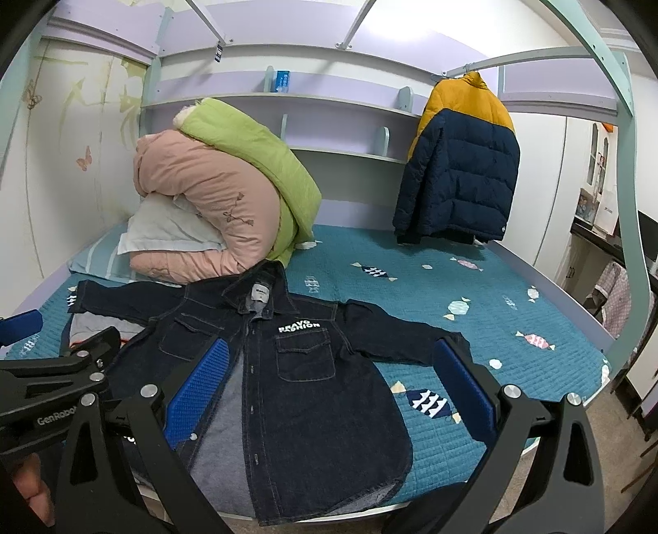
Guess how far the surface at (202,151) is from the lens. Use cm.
58.3cm.

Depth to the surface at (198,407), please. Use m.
That's 0.077m.

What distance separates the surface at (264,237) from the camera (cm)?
66.1cm, roughly.

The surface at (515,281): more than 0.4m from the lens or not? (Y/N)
Y

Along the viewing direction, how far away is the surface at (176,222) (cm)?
It's 61.2cm away.

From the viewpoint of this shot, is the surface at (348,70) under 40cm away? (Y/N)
N

